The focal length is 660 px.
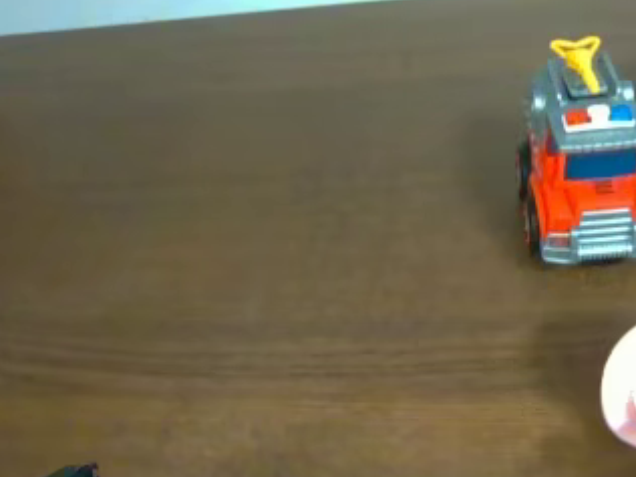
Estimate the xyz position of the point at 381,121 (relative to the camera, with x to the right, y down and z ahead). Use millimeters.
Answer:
(44, -78, 443)

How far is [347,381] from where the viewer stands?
0.936 feet

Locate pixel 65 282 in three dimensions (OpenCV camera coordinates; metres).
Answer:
(-0.137, 0.025, 0.385)

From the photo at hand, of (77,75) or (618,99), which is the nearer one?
(618,99)

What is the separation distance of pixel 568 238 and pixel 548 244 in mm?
10

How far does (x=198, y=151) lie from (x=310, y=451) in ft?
0.847

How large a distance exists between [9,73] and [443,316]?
1.667 feet

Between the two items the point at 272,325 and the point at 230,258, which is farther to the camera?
the point at 230,258

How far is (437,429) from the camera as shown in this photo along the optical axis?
255mm

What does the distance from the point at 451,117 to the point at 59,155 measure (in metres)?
0.280

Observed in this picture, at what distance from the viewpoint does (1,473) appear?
294mm

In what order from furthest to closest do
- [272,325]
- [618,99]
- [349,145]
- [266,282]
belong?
1. [349,145]
2. [266,282]
3. [272,325]
4. [618,99]

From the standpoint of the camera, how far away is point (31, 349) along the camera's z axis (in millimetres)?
349

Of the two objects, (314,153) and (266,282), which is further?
(314,153)

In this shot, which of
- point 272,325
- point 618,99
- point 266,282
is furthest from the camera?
point 266,282

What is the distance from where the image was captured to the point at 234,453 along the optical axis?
271 mm

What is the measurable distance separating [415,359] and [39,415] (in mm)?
172

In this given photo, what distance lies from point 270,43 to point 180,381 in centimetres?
35.5

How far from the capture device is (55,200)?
0.454m

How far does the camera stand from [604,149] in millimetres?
266

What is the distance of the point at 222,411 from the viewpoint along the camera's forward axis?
11.42 inches

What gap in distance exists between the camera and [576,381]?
0.255 meters

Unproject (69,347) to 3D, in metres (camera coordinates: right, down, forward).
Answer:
(-0.121, 0.054, 0.344)
